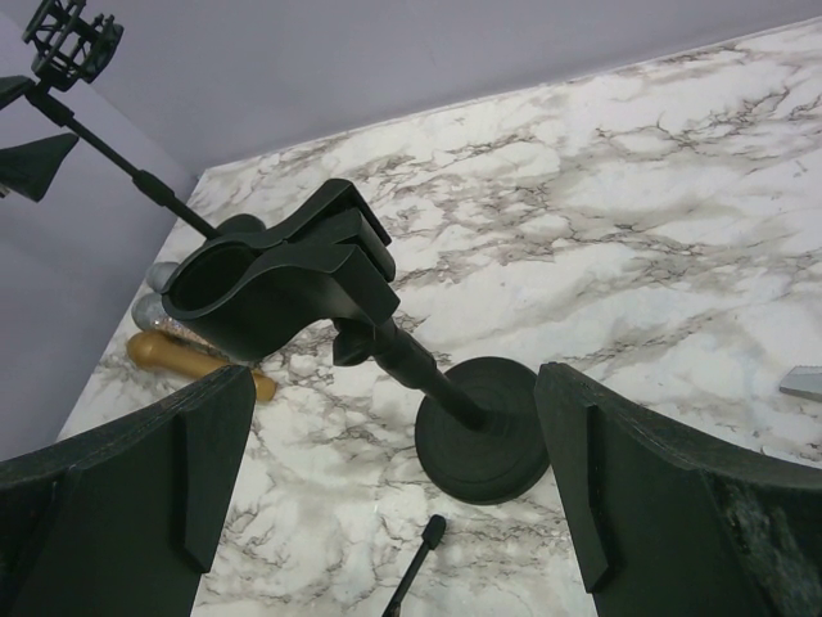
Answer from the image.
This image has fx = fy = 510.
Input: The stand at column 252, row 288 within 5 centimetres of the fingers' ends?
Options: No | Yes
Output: No
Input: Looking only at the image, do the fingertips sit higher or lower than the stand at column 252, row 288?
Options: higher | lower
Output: lower
